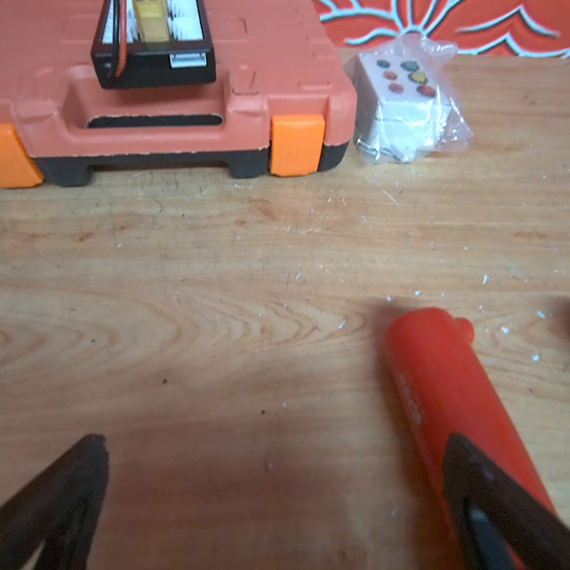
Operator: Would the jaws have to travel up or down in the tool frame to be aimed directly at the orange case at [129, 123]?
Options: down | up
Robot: up
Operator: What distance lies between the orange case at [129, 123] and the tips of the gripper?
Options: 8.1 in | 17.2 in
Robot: 8.1 in
